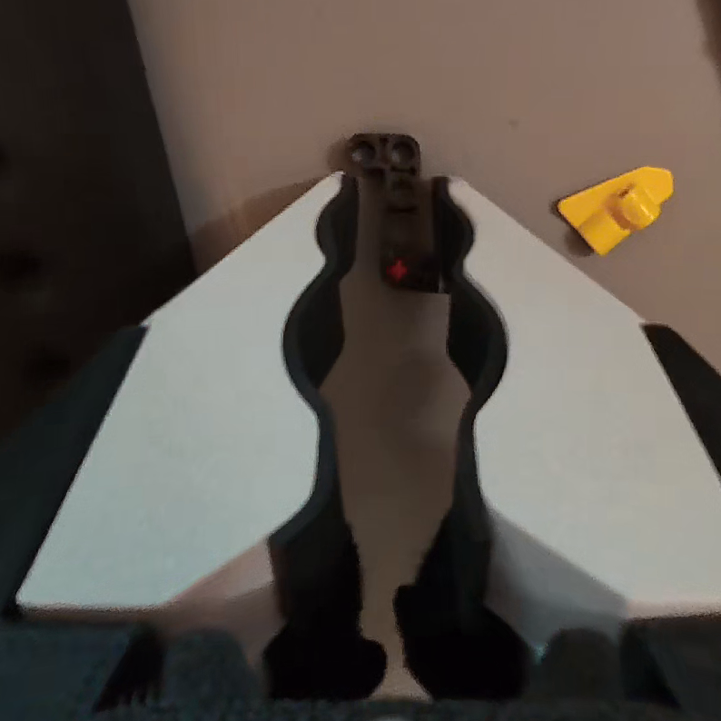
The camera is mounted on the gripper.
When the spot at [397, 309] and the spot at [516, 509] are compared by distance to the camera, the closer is the spot at [516, 509].
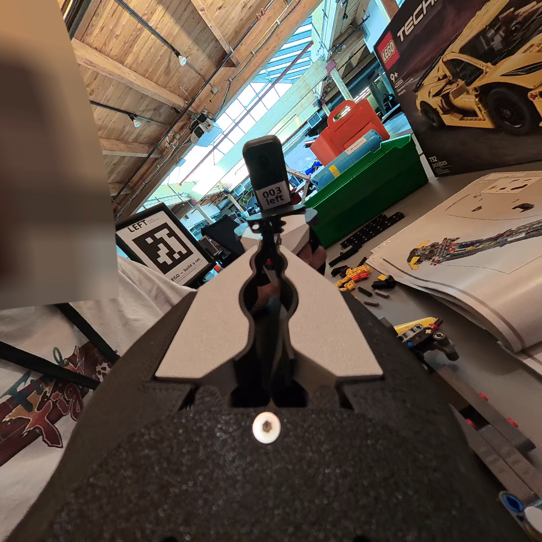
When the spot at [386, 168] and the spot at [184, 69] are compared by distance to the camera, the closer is the spot at [386, 168].
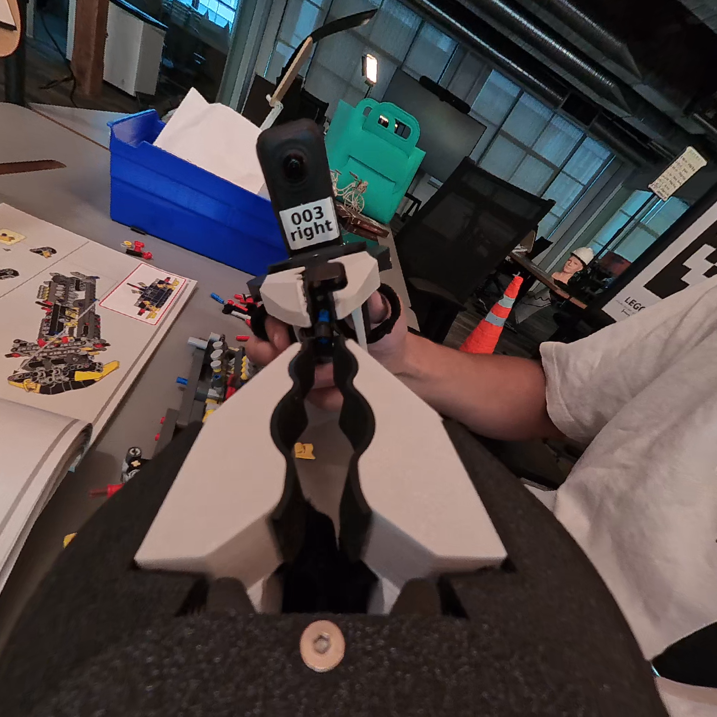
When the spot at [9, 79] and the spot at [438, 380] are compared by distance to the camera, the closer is the spot at [438, 380].
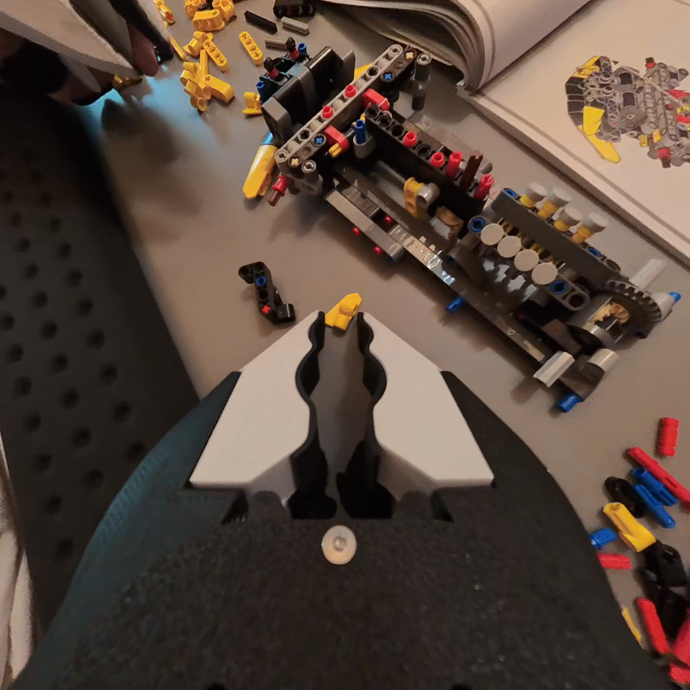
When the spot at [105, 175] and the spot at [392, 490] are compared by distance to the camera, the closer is the spot at [392, 490].
